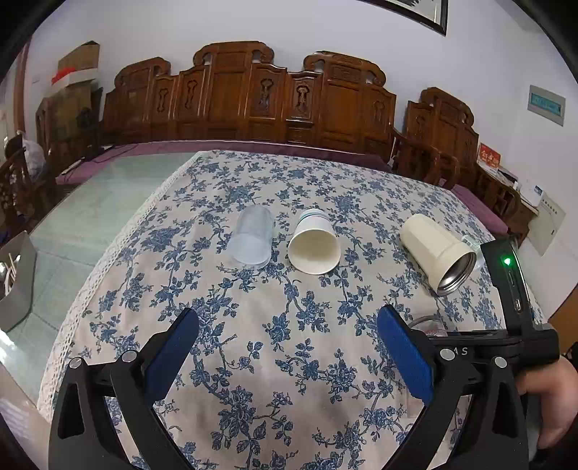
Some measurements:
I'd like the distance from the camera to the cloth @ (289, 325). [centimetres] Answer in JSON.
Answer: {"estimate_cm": 24.0}
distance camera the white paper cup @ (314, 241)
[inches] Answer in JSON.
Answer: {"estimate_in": 11.1}
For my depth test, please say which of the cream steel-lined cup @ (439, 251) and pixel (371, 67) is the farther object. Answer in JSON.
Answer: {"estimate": "pixel (371, 67)"}
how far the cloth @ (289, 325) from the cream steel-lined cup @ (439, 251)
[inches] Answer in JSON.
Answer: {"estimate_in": 9.4}
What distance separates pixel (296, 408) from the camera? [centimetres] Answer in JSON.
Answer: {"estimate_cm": 16.8}
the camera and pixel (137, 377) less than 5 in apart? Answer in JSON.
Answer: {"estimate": true}
